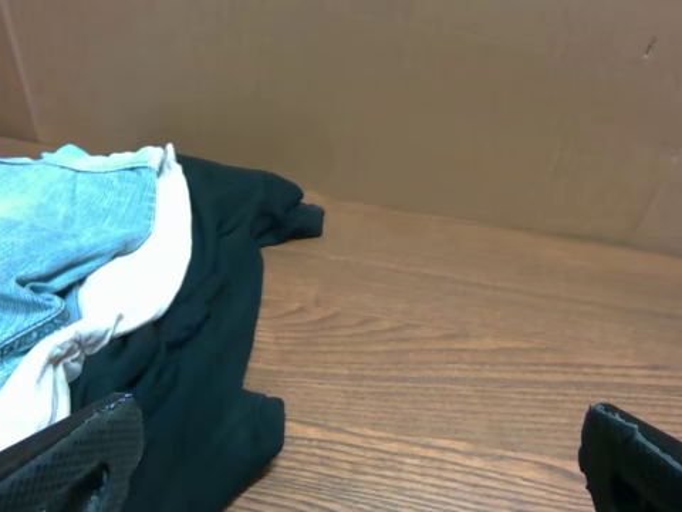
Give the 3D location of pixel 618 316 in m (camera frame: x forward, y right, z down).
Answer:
(0.465, 0.291, 0.063)

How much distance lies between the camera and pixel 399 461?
282 mm

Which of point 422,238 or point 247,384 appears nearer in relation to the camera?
point 247,384

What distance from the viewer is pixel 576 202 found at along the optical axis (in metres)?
0.594

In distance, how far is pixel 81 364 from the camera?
25.2 centimetres

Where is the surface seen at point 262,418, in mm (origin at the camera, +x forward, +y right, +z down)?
(278, -47, 97)

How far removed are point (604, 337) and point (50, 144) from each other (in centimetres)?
69.8

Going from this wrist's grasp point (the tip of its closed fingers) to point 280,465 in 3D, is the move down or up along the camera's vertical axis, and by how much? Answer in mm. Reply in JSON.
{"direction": "down", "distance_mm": 88}

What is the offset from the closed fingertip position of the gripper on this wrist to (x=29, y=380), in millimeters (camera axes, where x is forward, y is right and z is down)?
(122, -147, 23)

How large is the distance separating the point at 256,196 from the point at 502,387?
0.306m

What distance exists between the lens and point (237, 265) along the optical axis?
41.6 cm

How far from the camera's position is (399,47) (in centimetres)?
50.9

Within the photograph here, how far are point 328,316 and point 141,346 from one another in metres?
0.160

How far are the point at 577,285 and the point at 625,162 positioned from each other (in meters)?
0.184

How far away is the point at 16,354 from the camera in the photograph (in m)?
0.247

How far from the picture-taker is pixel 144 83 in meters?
0.560

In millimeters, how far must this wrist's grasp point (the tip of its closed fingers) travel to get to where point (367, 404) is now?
234

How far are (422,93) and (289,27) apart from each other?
166 millimetres

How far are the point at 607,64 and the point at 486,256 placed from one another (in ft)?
0.829

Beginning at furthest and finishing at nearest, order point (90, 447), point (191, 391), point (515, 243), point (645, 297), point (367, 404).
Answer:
point (515, 243)
point (645, 297)
point (367, 404)
point (191, 391)
point (90, 447)

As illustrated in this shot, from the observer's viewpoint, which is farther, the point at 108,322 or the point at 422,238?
the point at 422,238

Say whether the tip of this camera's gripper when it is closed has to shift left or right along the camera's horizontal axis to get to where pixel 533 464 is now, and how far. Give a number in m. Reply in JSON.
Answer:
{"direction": "right", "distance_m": 0.122}

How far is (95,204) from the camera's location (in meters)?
0.432

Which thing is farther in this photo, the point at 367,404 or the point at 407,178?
the point at 407,178

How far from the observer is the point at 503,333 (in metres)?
0.410

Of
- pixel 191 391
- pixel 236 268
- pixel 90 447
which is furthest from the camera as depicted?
pixel 236 268

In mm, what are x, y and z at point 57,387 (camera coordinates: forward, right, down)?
(222, -133, 62)
